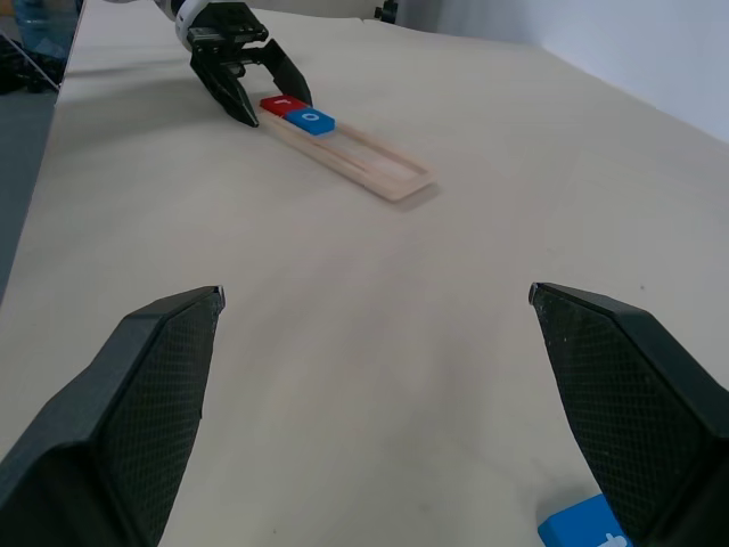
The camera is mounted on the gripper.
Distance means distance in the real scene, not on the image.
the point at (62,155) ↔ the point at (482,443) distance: 13.6in
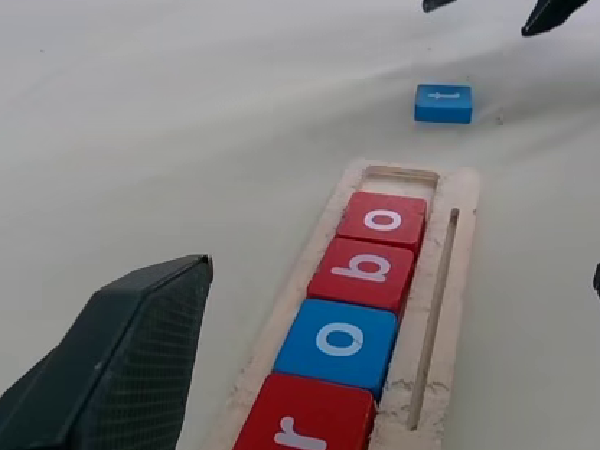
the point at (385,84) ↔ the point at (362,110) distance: 1.6in
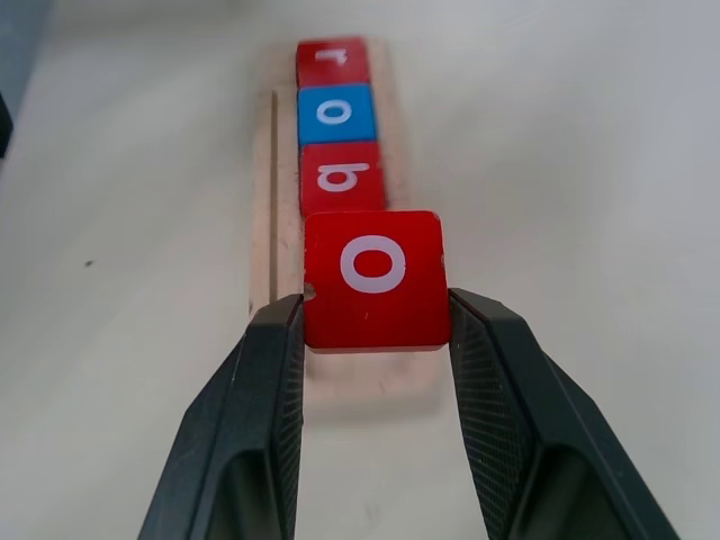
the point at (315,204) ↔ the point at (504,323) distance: 3.6in
